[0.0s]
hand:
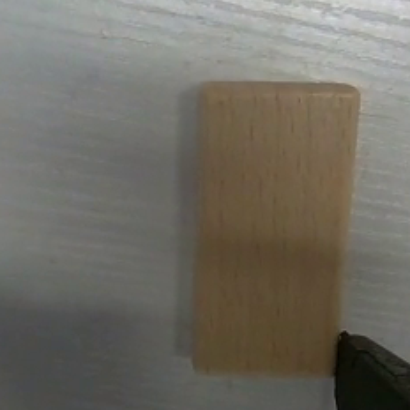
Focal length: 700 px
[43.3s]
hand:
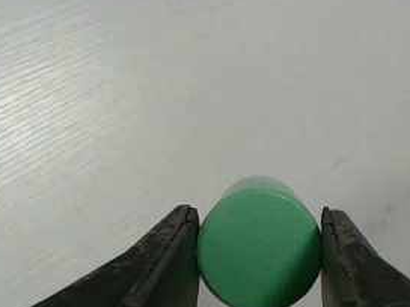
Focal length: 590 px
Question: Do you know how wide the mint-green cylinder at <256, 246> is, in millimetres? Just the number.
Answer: 29

